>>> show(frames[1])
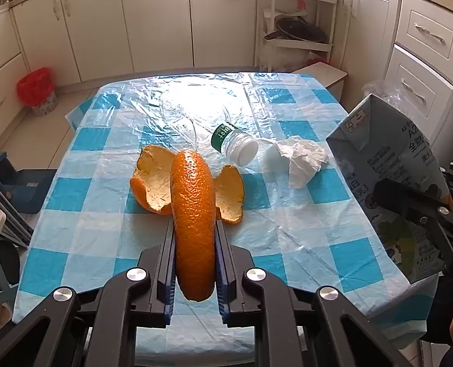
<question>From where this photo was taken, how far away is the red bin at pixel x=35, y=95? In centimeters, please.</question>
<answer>100.6</answer>
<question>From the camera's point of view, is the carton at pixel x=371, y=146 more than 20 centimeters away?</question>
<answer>No</answer>
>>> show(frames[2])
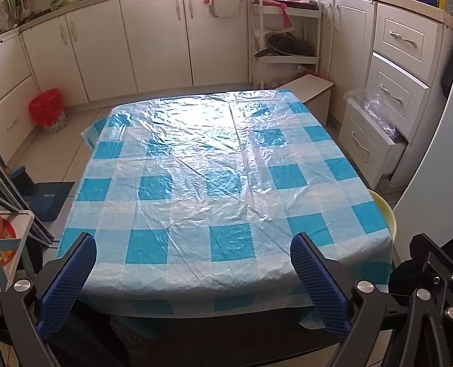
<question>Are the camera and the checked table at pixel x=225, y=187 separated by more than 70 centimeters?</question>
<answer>No</answer>
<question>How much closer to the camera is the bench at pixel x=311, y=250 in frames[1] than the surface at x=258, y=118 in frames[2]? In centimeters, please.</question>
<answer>29.4</answer>
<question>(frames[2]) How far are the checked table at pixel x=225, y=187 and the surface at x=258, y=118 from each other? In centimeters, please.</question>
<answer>22.2</answer>
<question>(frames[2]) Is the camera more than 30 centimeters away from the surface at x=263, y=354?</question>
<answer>Yes</answer>
